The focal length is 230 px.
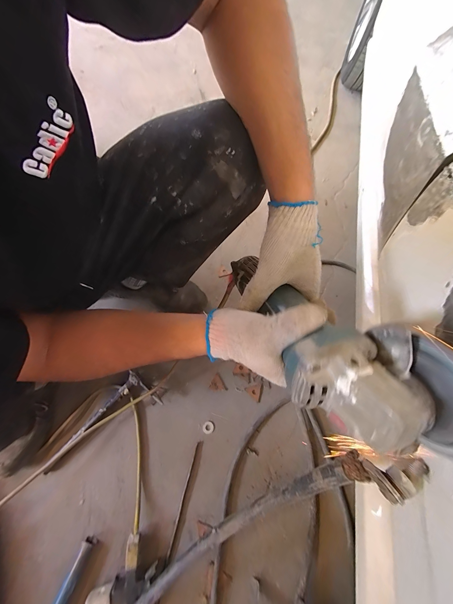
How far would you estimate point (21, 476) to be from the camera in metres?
0.475

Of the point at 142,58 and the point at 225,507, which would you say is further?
the point at 142,58

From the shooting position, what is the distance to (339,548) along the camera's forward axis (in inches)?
16.79

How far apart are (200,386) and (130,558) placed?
0.299m

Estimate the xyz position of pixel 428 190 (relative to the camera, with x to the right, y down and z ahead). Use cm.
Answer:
(22.6, -12.6, 26.3)

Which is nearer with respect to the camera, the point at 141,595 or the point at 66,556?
the point at 141,595

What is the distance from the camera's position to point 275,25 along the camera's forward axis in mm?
201

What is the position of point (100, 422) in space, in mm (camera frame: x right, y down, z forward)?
(-261, 249, 485)

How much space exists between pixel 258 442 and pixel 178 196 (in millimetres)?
497

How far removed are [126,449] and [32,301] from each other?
14.59 inches

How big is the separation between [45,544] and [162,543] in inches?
8.67

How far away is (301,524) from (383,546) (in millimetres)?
272

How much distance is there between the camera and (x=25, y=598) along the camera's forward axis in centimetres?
40.1

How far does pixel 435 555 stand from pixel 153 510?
0.452 metres

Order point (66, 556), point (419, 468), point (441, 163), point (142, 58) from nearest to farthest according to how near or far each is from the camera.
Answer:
point (419, 468), point (441, 163), point (66, 556), point (142, 58)

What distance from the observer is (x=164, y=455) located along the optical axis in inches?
19.21

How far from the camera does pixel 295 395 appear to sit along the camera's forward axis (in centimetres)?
19.2

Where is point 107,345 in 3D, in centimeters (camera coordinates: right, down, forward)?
(-13.2, 4.8, 25.9)

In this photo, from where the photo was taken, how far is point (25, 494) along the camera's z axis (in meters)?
0.459

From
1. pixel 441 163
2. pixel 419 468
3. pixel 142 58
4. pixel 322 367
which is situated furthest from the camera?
pixel 142 58

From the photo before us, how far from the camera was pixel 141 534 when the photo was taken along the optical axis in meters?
0.421

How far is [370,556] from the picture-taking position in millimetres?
243

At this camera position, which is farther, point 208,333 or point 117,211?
point 117,211
